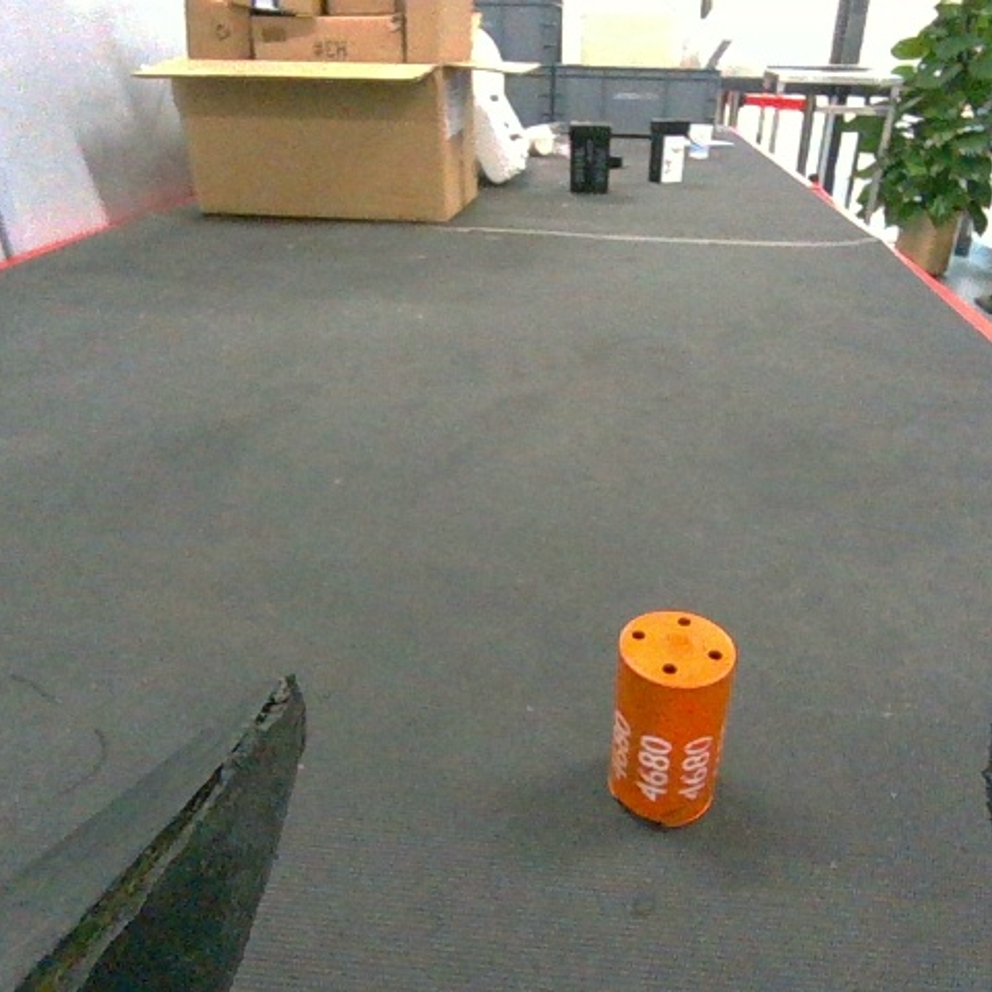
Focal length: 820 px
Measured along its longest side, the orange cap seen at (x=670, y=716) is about 89 mm.
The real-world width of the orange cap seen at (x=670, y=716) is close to 42 mm.
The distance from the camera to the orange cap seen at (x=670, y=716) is 307 mm.
